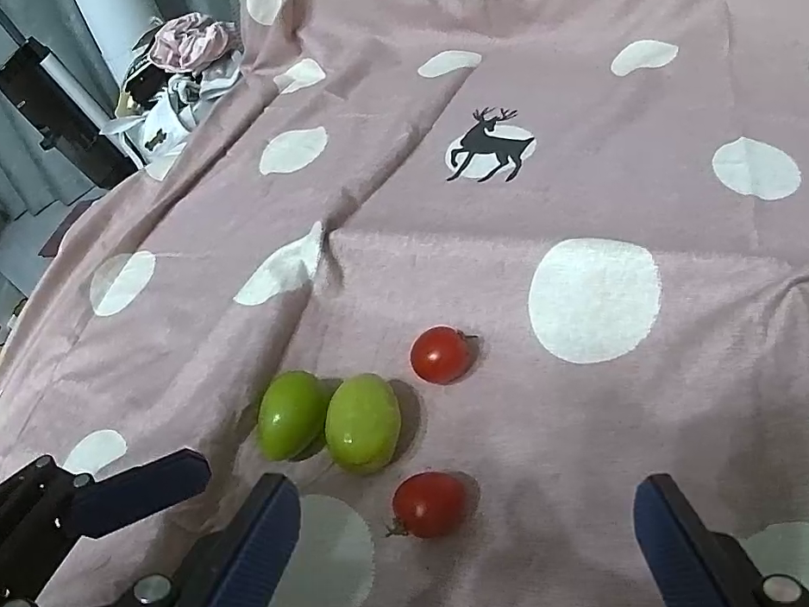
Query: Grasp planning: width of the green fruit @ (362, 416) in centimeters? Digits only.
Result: 3.5
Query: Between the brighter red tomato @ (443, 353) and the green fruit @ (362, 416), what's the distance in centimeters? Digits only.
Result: 5.2
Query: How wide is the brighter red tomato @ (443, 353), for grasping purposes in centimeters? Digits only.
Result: 3.0
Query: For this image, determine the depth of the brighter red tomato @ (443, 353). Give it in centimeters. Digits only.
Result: 25.8
